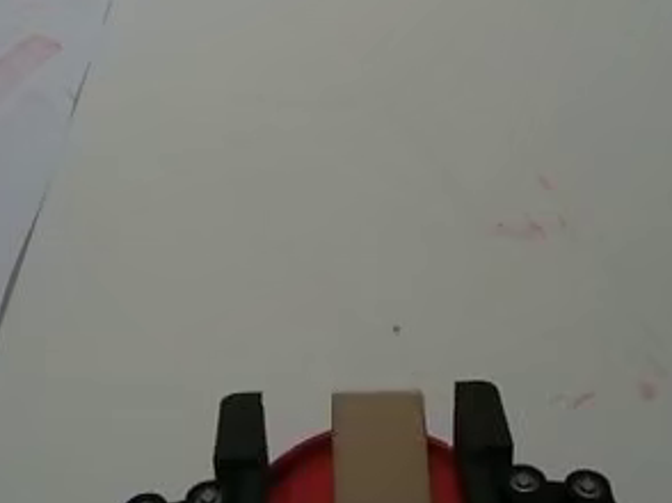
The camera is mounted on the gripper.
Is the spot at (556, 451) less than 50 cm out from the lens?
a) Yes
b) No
a) Yes
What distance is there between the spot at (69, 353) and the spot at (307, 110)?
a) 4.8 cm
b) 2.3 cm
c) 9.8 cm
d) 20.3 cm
c) 9.8 cm
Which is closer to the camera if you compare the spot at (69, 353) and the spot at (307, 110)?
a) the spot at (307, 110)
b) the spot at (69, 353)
b) the spot at (69, 353)
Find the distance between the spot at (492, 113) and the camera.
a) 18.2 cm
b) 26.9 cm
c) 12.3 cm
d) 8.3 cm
b) 26.9 cm
